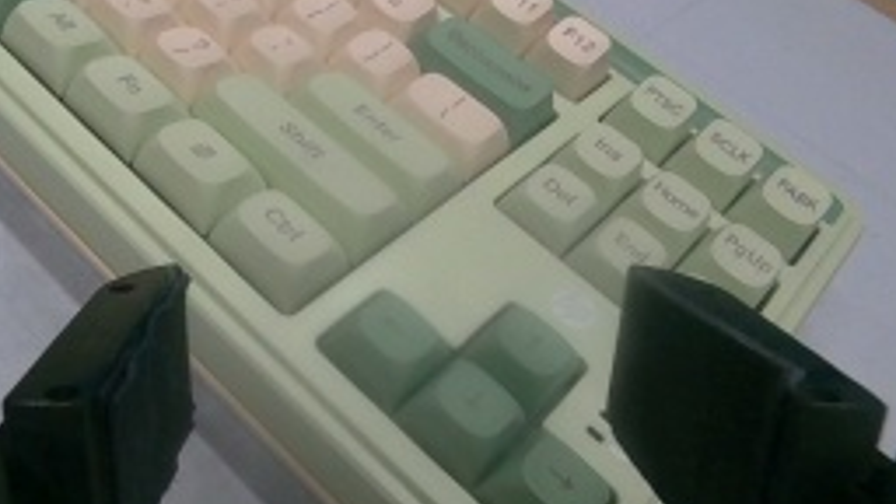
How wide does the hand have to open to take the Ctrl key at 267,236? [cm]
The Ctrl key at 267,236: about 2.2 cm.
Estimate the distance that separates the keyboard at 295,96 and the Ctrl key at 267,236. [cm]
They're about 4.4 cm apart.
hey which is further back, the Ctrl key at 267,236 or the keyboard
That's the keyboard.
